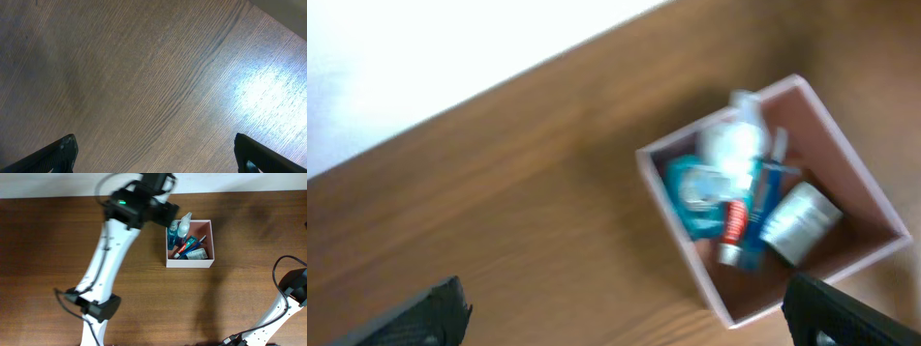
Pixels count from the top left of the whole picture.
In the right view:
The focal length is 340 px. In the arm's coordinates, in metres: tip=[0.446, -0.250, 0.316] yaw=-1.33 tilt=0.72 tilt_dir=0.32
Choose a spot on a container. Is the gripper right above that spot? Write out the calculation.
Container: at (861, 198)
Going straight down, the gripper lands at: (645, 269)
Error right in the image: about 0.227 m
Error up in the image: about 0.075 m
Image right, in the arm's axes = (cos(yaw), sin(yaw)) = (cos(-1.33), sin(-1.33)) = (0.238, -0.971)
Image up, in the arm's axes = (-sin(yaw), cos(yaw)) = (0.971, 0.238)
Move = error right * image right + error up * image up = 0.227 * (0.238, -0.971) + 0.075 * (0.971, 0.238) = (0.127, -0.203) m
Target = tip + move = (0.446, -0.250) + (0.127, -0.203) = (0.573, -0.453) m
Distance to move = sqrt(0.127^2 + (-0.203)^2) = 0.239 m
Lined up (within 0.02 m)? 0.239 >= 0.02, so no
